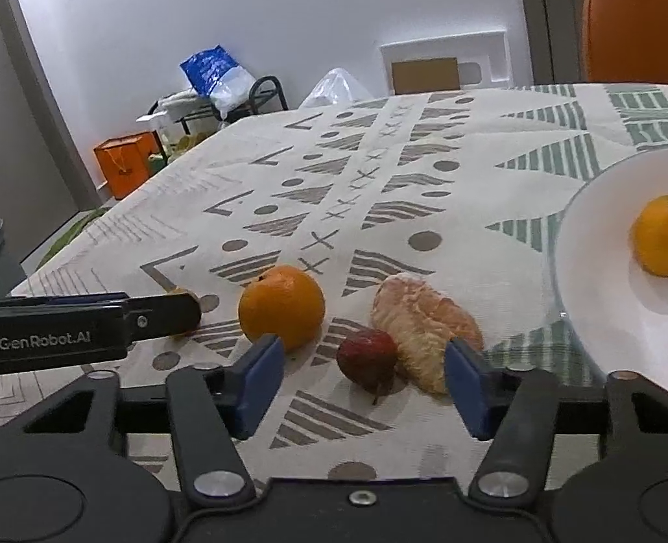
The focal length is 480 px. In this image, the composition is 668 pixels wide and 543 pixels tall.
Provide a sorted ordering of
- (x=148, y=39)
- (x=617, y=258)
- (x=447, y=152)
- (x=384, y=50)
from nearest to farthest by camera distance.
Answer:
(x=617, y=258) < (x=447, y=152) < (x=384, y=50) < (x=148, y=39)

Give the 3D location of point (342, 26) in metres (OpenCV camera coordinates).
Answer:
(0.024, -0.896, 1.624)

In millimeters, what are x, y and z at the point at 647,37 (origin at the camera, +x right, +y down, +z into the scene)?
(411, -301, 483)

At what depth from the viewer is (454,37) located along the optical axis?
146.1 centimetres

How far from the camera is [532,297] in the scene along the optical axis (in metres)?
0.211

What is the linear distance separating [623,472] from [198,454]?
0.199 feet

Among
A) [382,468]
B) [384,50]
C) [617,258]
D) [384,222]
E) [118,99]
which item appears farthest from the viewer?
[118,99]

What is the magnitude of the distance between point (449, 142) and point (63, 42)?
269.4 centimetres

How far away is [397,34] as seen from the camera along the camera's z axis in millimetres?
1565

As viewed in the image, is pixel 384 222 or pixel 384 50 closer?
pixel 384 222

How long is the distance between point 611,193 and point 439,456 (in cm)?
14.8

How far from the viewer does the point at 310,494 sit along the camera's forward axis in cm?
5.9

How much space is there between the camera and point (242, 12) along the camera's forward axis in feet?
5.660

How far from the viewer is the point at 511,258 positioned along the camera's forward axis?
23.6 centimetres

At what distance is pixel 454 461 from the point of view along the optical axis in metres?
0.163

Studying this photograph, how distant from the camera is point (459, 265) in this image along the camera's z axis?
245 mm

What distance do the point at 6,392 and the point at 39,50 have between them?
2.646 meters

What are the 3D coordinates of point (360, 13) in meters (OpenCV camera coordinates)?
(0.088, -0.920, 1.563)

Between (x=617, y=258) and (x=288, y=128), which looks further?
(x=288, y=128)

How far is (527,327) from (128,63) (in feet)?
8.002

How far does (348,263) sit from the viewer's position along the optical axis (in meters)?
0.271

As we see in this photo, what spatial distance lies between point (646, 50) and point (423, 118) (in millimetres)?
361

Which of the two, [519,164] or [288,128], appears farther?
[288,128]
